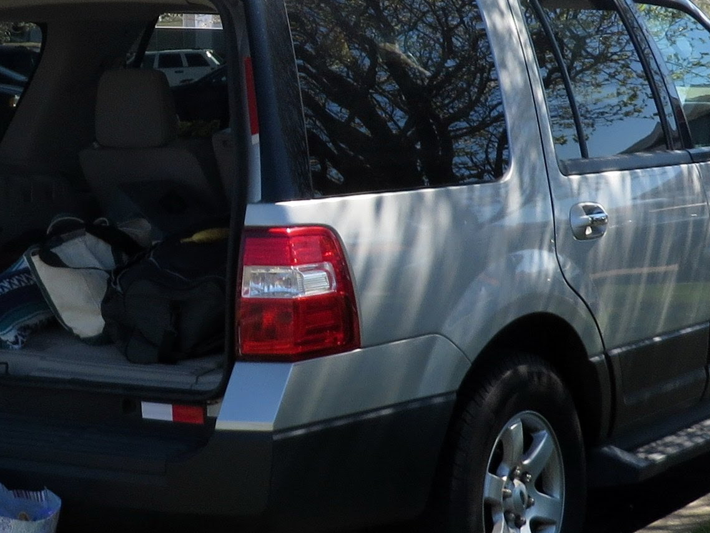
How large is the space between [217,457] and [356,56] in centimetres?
118

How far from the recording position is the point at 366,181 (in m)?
4.36

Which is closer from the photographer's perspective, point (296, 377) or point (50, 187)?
point (296, 377)

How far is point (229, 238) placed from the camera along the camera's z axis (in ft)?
14.4

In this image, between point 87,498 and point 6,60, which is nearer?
point 87,498

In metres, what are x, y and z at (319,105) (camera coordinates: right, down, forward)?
(-0.09, -0.42, 4.34)

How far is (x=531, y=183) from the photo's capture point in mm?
4850

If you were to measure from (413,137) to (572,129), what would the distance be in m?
0.81

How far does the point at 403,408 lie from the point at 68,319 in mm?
1162

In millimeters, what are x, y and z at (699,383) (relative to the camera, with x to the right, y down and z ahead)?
(1203, 410, 5796)

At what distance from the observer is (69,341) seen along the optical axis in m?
4.96

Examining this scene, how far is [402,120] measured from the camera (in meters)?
4.56

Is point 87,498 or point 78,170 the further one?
point 78,170

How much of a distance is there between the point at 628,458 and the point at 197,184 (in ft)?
5.54

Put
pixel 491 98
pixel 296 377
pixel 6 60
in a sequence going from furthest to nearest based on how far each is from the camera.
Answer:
1. pixel 6 60
2. pixel 491 98
3. pixel 296 377

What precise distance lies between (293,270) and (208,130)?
183 cm

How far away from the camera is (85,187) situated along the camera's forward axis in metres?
5.97

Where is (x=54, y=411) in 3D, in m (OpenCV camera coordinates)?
(-0.84, 0.40, 4.60)

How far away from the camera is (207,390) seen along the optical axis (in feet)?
13.9

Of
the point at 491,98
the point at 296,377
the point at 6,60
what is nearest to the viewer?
the point at 296,377

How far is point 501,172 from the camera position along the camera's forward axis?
15.6 ft

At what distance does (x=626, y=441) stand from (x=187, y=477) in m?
1.85

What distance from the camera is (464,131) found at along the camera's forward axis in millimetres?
4729
